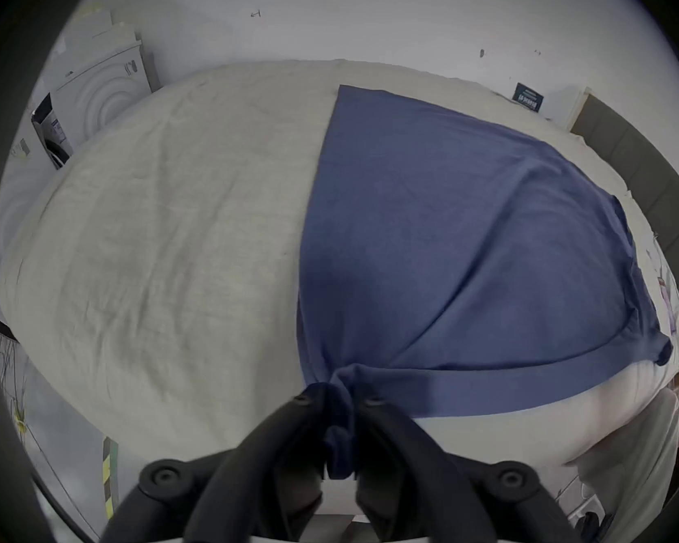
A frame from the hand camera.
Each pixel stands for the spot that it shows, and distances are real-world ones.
straight-line distance the spot at (x=413, y=310) to the spot at (x=271, y=222)	12 cm.
the spot at (x=469, y=383) distance to camera	11 cm.
estimated depth of the spot at (x=214, y=199)	18 cm.
more distant: the spot at (x=413, y=310) or the spot at (x=409, y=164)	The spot at (x=409, y=164).
the spot at (x=494, y=379) depth estimate	11 cm.
camera-to-spot at (x=271, y=222) distance	17 cm.
